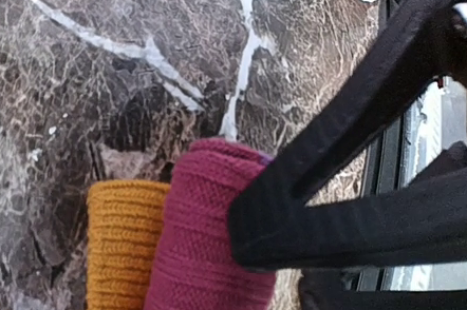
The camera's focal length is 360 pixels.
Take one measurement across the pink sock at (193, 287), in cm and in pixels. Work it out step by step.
Physical size ~ 2.9 cm
Endpoints: (151, 279), (267, 303)
Apparent size = sqrt((267 - 151)**2 + (303 - 279)**2) = 118 px
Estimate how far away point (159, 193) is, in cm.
9.7
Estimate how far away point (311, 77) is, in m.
0.172
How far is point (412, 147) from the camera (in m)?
0.239
